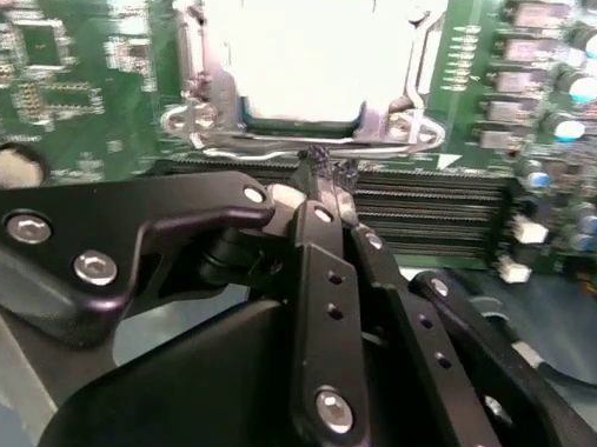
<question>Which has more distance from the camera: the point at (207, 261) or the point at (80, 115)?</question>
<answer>The point at (80, 115), it's more distant.</answer>
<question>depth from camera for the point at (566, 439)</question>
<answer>Approximately 0.084 m.</answer>
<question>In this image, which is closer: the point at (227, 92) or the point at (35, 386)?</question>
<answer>The closer one is the point at (35, 386).</answer>
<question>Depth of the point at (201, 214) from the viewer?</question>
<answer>I'd estimate 0.096 m.</answer>
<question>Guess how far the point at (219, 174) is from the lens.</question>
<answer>Close to 0.112 m.</answer>
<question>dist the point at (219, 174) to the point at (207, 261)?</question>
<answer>Roughly 0.021 m in a straight line.</answer>
